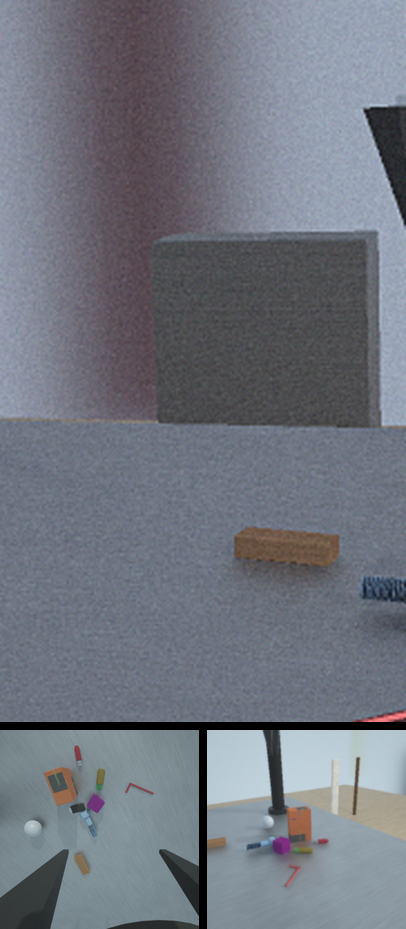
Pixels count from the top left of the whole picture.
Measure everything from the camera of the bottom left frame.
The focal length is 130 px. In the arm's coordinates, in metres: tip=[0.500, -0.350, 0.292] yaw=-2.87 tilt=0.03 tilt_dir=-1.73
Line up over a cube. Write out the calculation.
Cube: pixel (96, 803)
Going straight down, the gripper lands at: (101, 804)
Gap right in the picture: about -0.013 m
Gap up in the picture: about 0.003 m
Picture right, in the arm's axes = (cos(yaw), sin(yaw)) = (cos(-2.87), sin(-2.87)) = (-0.963, -0.268)
Picture up, in the arm's axes = (-sin(yaw), cos(yaw)) = (0.268, -0.963)
Move = gap right * picture right + gap up * picture up = -0.013 * (-0.963, -0.268) + 0.003 * (0.268, -0.963) = (0.013, 0.001) m
New position = tip + move = (0.500, -0.350) + (0.013, 0.001) = (0.513, -0.349) m
Distance to move = sqrt(0.013^2 + 0.001^2) = 0.013 m
Already lined up (within 0.02 m)? 0.013 < 0.02, so yes
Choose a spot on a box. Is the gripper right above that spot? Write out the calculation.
Box: pixel (61, 785)
Going straight down, the gripper lands at: (101, 804)
Gap right in the picture: about -0.077 m
Gap up in the picture: about 0.048 m
Picture right, in the arm's axes = (cos(yaw), sin(yaw)) = (cos(-2.87), sin(-2.87)) = (-0.963, -0.268)
Picture up, in the arm's axes = (-sin(yaw), cos(yaw)) = (0.268, -0.963)
Move = gap right * picture right + gap up * picture up = -0.077 * (-0.963, -0.268) + 0.048 * (0.268, -0.963) = (0.087, -0.026) m
New position = tip + move = (0.500, -0.350) + (0.087, -0.026) = (0.587, -0.376) m
Distance to move = sqrt(0.087^2 + (-0.026)^2) = 0.091 m
Lined up (within 0.02 m)? 0.091 >= 0.02, so no
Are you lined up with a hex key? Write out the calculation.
Hex key: pixel (138, 787)
Going straight down, the gripper lands at: (101, 804)
Gap right in the picture: about 0.096 m
Gap up in the picture: about 0.036 m
Picture right, in the arm's axes = (cos(yaw), sin(yaw)) = (cos(-2.87), sin(-2.87)) = (-0.963, -0.268)
Picture up, in the arm's axes = (-sin(yaw), cos(yaw)) = (0.268, -0.963)
Move = gap right * picture right + gap up * picture up = 0.096 * (-0.963, -0.268) + 0.036 * (0.268, -0.963) = (-0.083, -0.060) m
New position = tip + move = (0.500, -0.350) + (-0.083, -0.060) = (0.417, -0.410) m
Distance to move = sqrt((-0.083)^2 + (-0.060)^2) = 0.102 m
Lined up (within 0.02 m)? 0.102 >= 0.02, so no
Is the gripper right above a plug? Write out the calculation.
Plug: pixel (100, 778)
Going straight down, the gripper lands at: (101, 804)
Gap right in the picture: about -0.002 m
Gap up in the picture: about 0.058 m
Picture right, in the arm's axes = (cos(yaw), sin(yaw)) = (cos(-2.87), sin(-2.87)) = (-0.963, -0.268)
Picture up, in the arm's axes = (-sin(yaw), cos(yaw)) = (0.268, -0.963)
Move = gap right * picture right + gap up * picture up = -0.002 * (-0.963, -0.268) + 0.058 * (0.268, -0.963) = (0.017, -0.055) m
New position = tip + move = (0.500, -0.350) + (0.017, -0.055) = (0.517, -0.405) m
Distance to move = sqrt(0.017^2 + (-0.055)^2) = 0.058 m
Lined up (within 0.02 m)? 0.058 >= 0.02, so no
